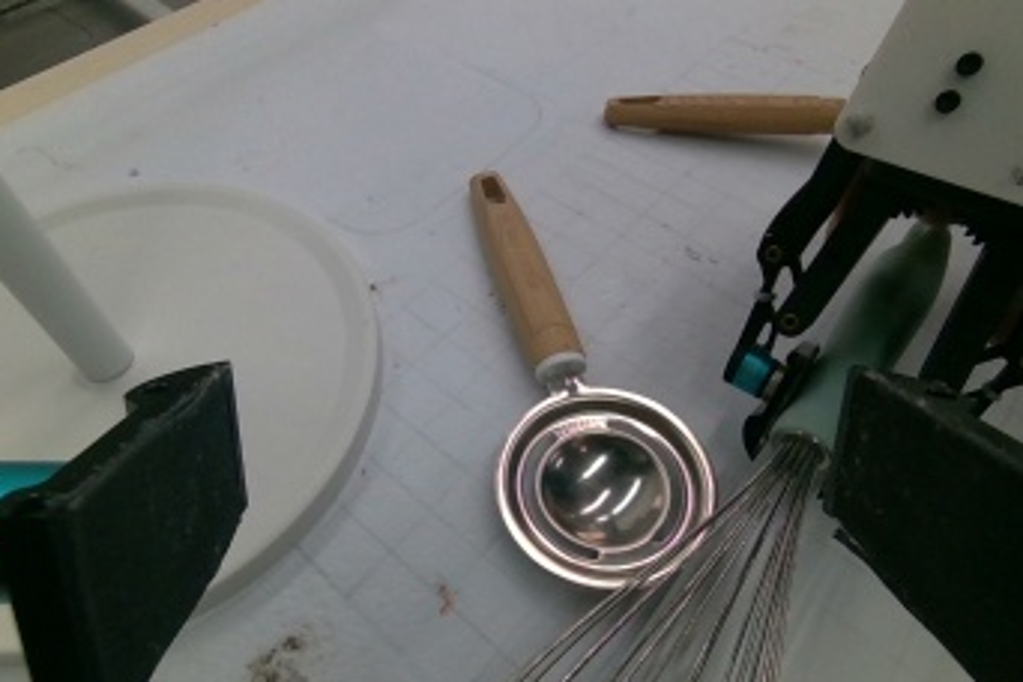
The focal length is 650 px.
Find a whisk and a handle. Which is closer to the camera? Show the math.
Whisk: at (695, 620), depth ≈ 20.6 cm
Handle: at (545, 333), depth ≈ 24.8 cm
Depths: 20.6 < 24.8
Closer to the camera: whisk
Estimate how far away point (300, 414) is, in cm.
24.0
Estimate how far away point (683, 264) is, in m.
0.295
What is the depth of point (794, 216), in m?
0.206
